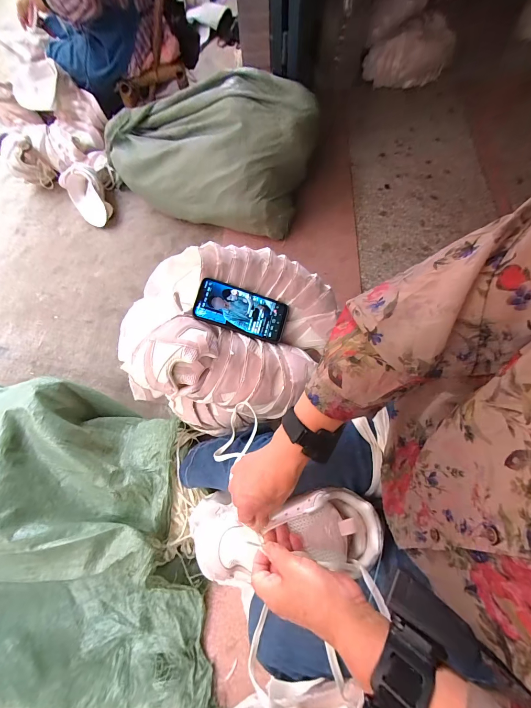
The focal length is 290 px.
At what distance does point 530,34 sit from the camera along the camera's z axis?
1.615 metres

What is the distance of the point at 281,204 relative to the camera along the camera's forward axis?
1041 millimetres

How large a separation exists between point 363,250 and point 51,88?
4.580ft

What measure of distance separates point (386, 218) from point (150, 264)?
954 mm

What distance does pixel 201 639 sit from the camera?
0.684m

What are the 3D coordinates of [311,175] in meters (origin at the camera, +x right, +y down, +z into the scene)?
(0.174, -0.677, 1.110)

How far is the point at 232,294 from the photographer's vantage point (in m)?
0.531

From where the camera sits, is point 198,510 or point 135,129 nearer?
point 198,510

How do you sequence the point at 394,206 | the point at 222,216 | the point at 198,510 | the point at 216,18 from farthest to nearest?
the point at 216,18
the point at 394,206
the point at 222,216
the point at 198,510

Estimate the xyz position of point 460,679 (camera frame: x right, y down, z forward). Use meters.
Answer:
(0.146, 0.244, 0.220)

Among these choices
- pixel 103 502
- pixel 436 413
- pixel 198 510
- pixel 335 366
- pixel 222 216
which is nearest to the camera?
pixel 335 366

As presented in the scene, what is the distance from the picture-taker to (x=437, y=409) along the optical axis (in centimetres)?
34.8

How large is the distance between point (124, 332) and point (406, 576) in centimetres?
64.4

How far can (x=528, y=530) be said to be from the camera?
0.203m

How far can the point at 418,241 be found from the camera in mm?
1103

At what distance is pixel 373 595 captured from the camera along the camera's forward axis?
13.35 inches

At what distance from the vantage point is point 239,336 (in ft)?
1.720

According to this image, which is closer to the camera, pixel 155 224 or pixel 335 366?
pixel 335 366

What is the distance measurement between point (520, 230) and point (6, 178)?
86.54 inches

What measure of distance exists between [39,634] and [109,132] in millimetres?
1480

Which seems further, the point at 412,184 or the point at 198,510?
the point at 412,184

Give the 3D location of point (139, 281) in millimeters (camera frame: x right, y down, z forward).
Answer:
(-495, -283, 1152)

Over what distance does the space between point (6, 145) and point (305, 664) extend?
189.2cm
